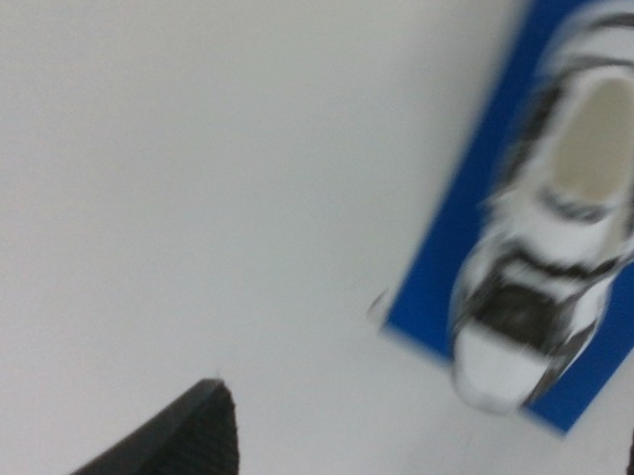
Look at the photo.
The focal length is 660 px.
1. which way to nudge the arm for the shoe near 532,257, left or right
Right.
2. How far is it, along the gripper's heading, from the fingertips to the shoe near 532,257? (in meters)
~0.126 m.
